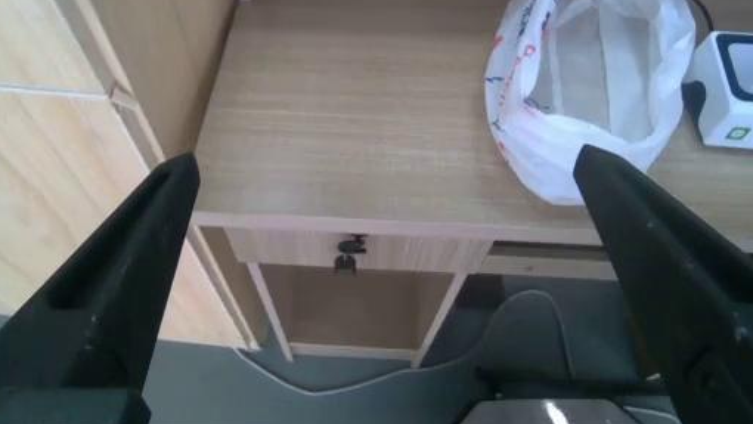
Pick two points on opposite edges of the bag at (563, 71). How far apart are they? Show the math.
Real size ≈ 18.8 cm
Edges: (490, 58), (679, 92)
Size in the image = √((679 - 490)² + (92 - 58)²) = 192 px
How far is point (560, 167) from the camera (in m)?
0.43
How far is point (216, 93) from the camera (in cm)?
54.2
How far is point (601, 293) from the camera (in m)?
1.15
